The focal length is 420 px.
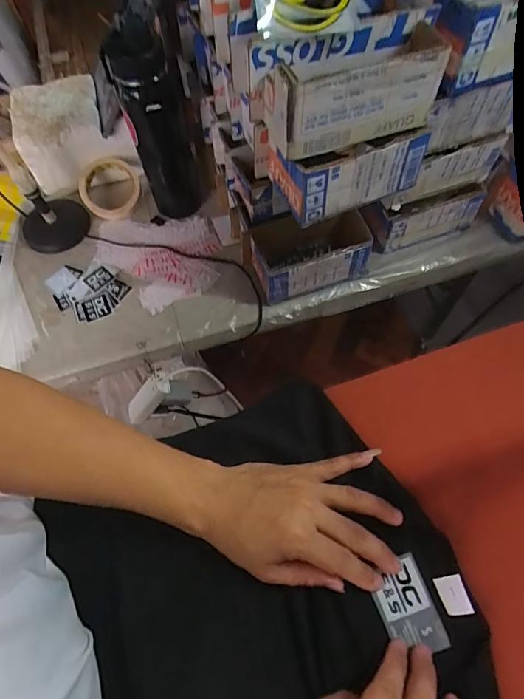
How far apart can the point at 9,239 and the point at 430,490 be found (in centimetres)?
74.3

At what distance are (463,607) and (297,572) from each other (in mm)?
122

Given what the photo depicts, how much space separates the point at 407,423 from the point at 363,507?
98 mm

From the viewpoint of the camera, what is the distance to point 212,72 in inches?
20.41

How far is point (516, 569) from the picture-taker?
0.35m

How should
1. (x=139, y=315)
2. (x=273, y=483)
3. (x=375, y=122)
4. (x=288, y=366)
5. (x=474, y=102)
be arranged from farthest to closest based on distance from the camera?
(x=288, y=366) > (x=139, y=315) > (x=474, y=102) > (x=375, y=122) > (x=273, y=483)

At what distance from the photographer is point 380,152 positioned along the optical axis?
434 mm

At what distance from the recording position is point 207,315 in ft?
2.05

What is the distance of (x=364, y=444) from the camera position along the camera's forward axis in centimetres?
38.6

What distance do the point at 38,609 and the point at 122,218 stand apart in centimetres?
60.0

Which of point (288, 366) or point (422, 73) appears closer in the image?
point (422, 73)

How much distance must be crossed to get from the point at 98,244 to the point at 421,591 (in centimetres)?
63.9

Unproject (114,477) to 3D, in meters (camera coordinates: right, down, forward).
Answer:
(-0.110, 0.096, 0.317)

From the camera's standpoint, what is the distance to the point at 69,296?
2.167 ft

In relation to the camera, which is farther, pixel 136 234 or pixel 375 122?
pixel 136 234

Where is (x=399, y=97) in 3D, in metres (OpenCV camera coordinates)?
(0.125, -0.228, 0.385)

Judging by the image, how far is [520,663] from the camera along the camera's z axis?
327 mm

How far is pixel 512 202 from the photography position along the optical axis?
2.061 ft

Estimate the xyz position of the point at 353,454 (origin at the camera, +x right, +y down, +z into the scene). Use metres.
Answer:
(0.081, 0.094, 0.379)

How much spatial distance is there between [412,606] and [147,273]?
559 millimetres

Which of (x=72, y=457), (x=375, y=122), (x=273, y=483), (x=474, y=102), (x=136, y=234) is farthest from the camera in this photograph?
(x=136, y=234)

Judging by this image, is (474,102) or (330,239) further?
(330,239)

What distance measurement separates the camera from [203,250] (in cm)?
68.1
